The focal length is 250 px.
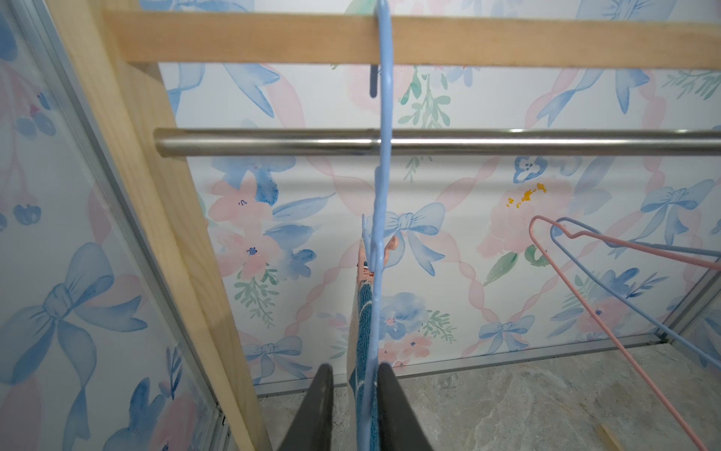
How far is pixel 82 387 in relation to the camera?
0.28 meters

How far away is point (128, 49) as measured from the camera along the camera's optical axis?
7.9 centimetres

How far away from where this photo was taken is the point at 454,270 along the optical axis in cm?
51.5

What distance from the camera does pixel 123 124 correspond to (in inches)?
3.37

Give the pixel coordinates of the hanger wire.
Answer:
(384,117)

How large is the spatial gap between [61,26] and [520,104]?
0.47 meters

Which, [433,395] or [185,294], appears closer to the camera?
[185,294]

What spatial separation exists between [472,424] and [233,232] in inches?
22.92

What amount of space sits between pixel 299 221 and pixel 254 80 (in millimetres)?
193

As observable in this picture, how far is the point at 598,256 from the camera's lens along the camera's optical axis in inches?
22.01

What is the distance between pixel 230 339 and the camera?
15.1 cm

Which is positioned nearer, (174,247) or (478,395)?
(174,247)

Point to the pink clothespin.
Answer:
(389,248)

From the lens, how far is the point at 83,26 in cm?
7.3

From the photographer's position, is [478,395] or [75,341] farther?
[478,395]

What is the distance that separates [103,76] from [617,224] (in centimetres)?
76.5

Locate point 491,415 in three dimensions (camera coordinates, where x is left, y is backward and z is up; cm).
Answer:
(-28.8, -53.1, -36.6)

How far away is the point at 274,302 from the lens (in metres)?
0.48

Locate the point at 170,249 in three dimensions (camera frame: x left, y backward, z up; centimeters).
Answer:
(8.0, -10.9, -0.8)
